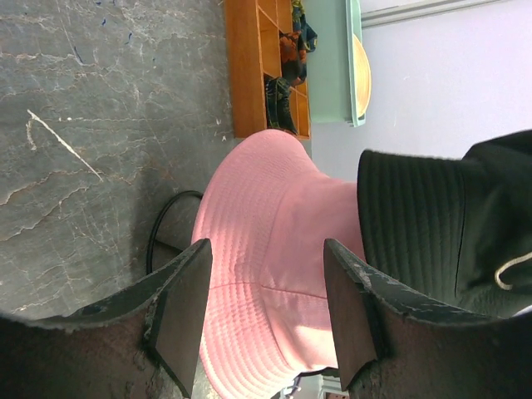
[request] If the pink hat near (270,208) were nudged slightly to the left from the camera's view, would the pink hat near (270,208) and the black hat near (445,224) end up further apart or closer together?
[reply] Further apart
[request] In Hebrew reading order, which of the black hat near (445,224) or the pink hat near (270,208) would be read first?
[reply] The black hat
